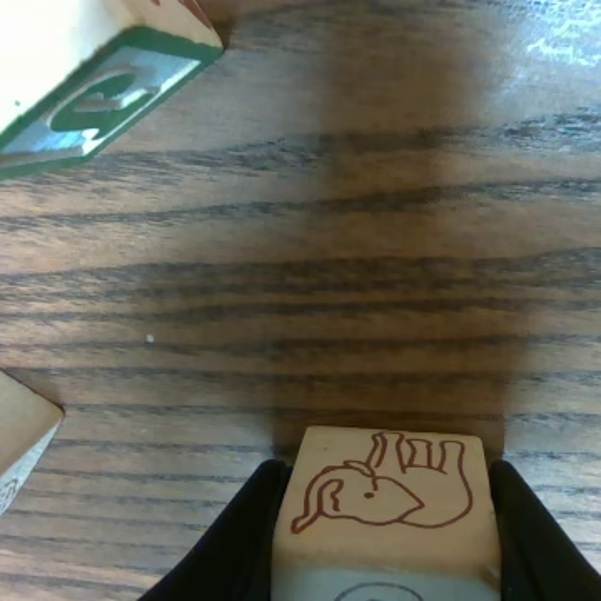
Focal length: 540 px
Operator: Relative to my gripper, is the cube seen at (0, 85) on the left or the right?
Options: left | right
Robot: left
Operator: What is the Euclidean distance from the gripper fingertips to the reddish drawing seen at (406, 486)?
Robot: 17 mm
